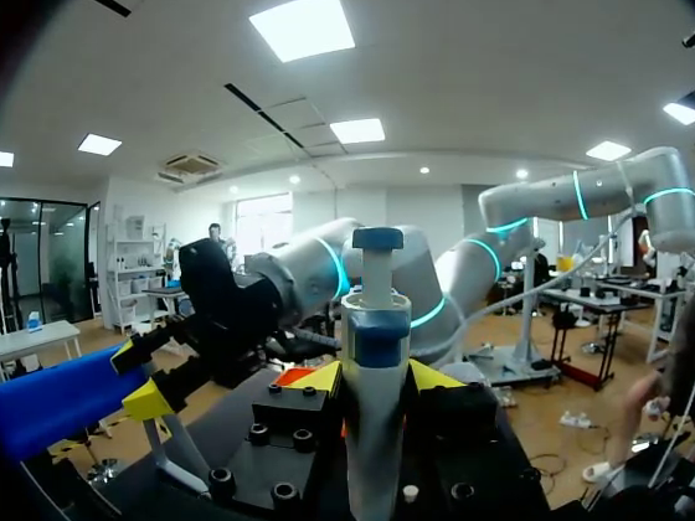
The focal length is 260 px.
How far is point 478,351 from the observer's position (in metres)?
2.197

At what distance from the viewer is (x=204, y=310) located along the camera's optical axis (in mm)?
225

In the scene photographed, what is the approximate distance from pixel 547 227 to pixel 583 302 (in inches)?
164.84

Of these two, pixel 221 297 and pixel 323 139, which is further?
pixel 323 139

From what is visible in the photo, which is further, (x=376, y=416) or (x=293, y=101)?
(x=293, y=101)

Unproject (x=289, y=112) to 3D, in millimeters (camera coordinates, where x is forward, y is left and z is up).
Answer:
(2449, 646, 1574)

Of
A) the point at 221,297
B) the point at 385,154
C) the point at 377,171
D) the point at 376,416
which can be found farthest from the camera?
the point at 377,171

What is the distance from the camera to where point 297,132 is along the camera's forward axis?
2.959 meters

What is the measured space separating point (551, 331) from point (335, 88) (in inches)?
157.58

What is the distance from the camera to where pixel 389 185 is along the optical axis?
5.229m

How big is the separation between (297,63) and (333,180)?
326.9 cm

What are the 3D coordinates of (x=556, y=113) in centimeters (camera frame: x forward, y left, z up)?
(186.7, -224.4, 166.4)

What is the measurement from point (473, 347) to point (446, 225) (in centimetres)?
300.3

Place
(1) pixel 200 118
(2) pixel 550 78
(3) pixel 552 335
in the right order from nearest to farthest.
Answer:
1. (2) pixel 550 78
2. (1) pixel 200 118
3. (3) pixel 552 335

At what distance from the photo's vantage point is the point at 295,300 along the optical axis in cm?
27.8

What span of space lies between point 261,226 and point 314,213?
1.344 m

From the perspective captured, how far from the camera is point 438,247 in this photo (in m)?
5.076

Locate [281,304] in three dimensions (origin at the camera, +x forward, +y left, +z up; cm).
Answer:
(27.0, 7.0, -4.6)

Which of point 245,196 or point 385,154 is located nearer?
point 385,154

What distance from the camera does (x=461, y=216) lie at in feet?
16.367

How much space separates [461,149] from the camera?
3409 millimetres

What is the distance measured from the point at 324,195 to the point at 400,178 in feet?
5.481

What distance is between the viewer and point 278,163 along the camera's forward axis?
156.55 inches
